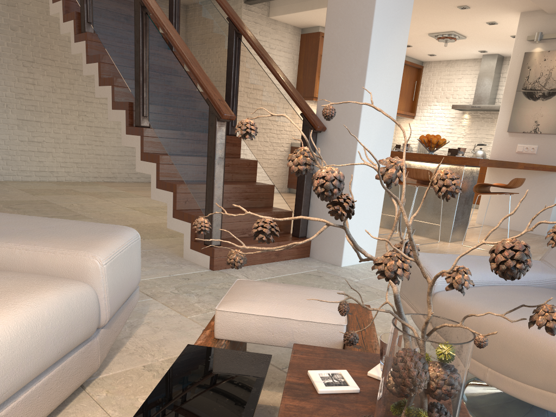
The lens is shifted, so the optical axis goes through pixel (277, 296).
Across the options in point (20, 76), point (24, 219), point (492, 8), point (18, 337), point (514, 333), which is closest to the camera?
point (18, 337)

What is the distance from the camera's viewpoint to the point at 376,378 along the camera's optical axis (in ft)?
3.66

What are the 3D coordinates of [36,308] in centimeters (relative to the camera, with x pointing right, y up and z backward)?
(-66, -3, -129)

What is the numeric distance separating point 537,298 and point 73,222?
182 centimetres

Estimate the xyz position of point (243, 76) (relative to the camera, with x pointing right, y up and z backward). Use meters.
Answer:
(-0.30, 1.94, -4.18)

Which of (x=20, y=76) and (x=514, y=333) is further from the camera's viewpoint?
(x=20, y=76)

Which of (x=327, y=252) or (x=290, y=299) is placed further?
(x=327, y=252)

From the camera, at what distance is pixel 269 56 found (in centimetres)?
395

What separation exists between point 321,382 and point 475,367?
824mm

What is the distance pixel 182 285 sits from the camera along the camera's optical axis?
9.72 feet

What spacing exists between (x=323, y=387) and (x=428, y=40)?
900 centimetres

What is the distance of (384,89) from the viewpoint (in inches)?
139

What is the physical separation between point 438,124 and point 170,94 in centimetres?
819

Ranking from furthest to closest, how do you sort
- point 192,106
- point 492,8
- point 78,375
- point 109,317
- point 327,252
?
point 492,8, point 327,252, point 192,106, point 109,317, point 78,375

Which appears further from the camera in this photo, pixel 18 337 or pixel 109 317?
pixel 109 317

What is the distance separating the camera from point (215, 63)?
442cm

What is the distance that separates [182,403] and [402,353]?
59 centimetres

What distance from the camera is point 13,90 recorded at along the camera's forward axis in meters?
6.89

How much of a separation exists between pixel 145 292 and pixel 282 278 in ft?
3.18

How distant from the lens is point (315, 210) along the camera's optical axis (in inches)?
153

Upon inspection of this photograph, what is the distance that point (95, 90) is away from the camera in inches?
166

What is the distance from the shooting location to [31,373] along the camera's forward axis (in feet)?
4.23

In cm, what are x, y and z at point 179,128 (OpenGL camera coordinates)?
(-72, 123, -346)
